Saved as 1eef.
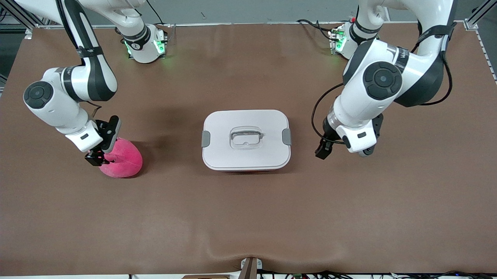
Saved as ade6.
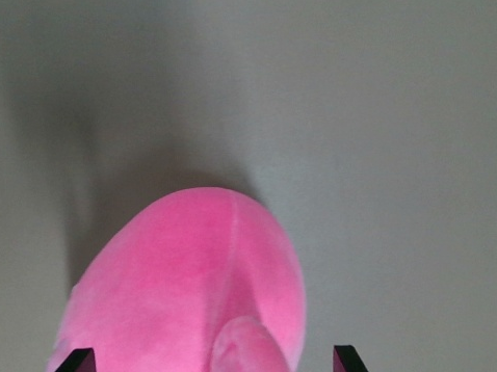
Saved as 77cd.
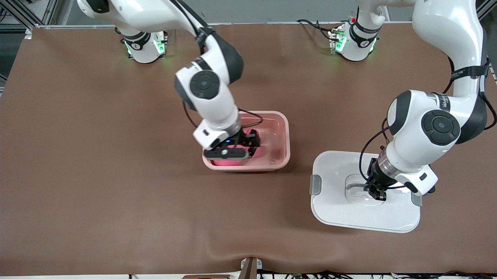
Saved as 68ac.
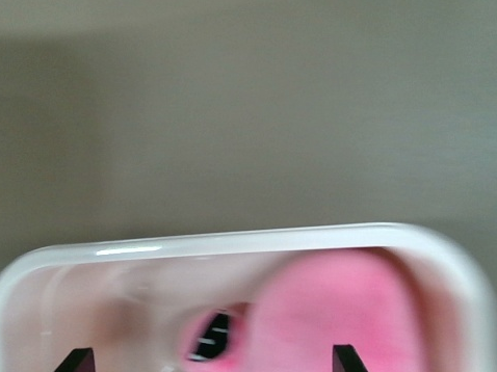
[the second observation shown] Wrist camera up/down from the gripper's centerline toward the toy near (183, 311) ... Up.
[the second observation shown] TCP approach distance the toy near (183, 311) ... 2cm.
